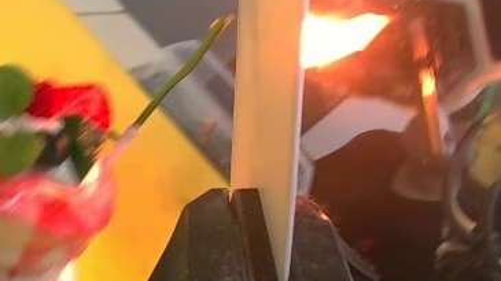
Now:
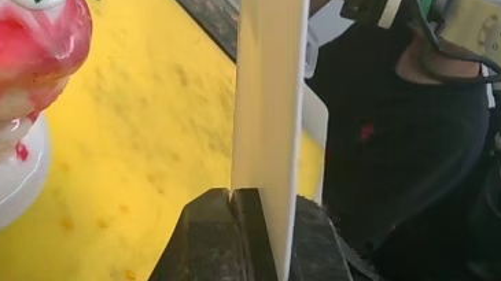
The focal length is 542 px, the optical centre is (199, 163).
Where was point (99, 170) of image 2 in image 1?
out of view
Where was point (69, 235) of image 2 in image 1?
out of view
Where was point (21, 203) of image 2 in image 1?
out of view
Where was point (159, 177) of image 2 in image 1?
out of view
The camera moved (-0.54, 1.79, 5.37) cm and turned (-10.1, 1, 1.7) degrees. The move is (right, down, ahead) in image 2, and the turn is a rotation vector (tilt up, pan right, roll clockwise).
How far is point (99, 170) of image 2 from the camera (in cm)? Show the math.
Same point in image 1: out of view, so can't triangulate
Estimated depth: about 23.7 cm
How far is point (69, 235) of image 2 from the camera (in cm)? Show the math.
Same point in image 1: out of view, so can't triangulate
Estimated depth: about 20.1 cm
